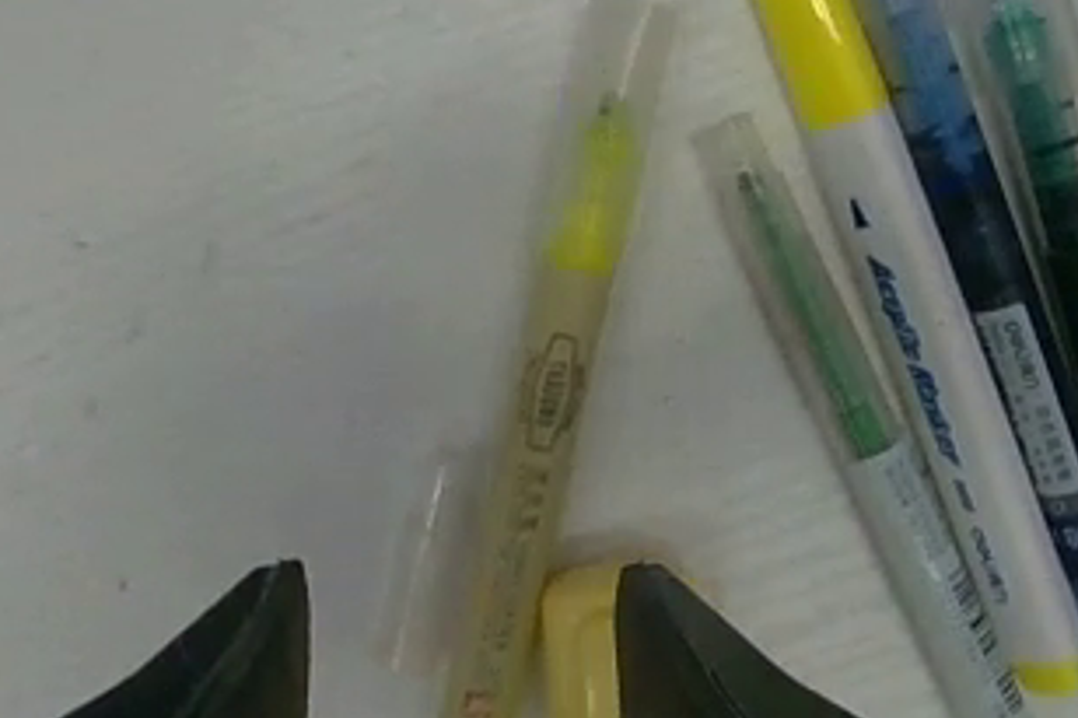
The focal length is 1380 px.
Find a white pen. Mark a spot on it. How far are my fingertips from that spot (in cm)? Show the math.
Where the fingertips would meet: pixel (459, 542), depth ~ 14.9 cm
White pen: pixel (876, 204), depth ~ 19.6 cm
Forward = object depth - fingertip depth = 19.6 - 14.9 = 4.7 cm
Right of the fingertips ~ 5.9 cm
Down from the fingertips ~ -4.2 cm
Straight-line distance = sqrt(forward**2 + right**2 + down**2) = sqrt(4.7**2 + 5.9**2 + (-4.2)**2) = 8.6 cm
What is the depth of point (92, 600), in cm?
21.3
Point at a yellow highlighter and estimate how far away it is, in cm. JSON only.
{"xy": [628, 29], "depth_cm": 20.2}
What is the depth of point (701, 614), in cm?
12.8
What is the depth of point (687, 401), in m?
0.209
